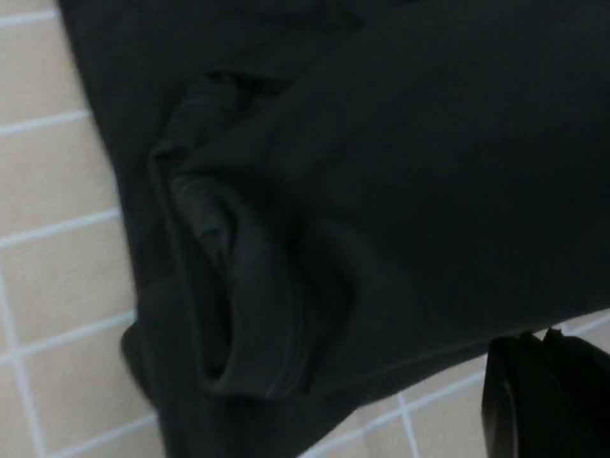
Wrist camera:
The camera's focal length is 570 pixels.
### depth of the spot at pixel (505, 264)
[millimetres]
267 millimeters

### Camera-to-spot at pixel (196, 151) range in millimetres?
227 millimeters

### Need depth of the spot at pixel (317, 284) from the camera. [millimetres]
240 millimeters

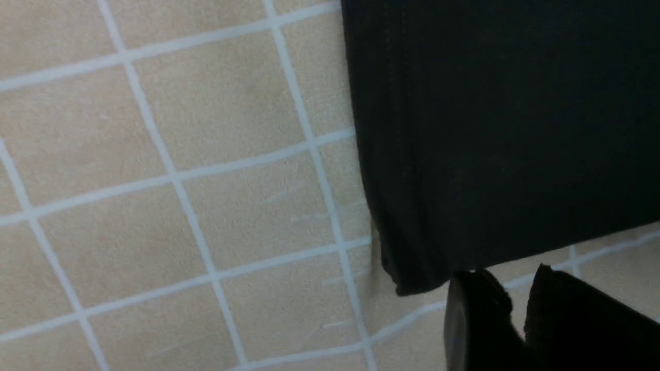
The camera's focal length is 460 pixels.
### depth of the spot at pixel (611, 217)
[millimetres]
197 millimeters

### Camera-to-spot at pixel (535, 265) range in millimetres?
198 millimeters

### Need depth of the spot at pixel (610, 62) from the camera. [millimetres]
177 millimeters

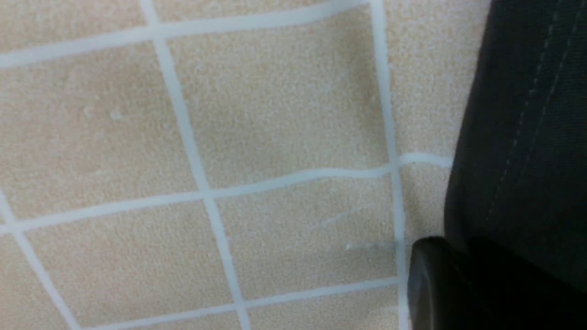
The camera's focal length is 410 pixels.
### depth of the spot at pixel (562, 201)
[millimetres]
111 millimeters

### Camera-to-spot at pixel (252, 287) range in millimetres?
121 millimeters

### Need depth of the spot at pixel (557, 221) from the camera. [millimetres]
113 millimeters

